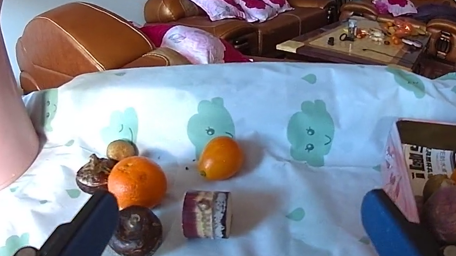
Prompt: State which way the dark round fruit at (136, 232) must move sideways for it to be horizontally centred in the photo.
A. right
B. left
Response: A.

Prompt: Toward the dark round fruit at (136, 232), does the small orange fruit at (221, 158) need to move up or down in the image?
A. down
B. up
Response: A.

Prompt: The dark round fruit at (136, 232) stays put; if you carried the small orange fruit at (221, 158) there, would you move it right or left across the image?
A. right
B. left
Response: B.

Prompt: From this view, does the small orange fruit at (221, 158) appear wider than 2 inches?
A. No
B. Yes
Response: A.

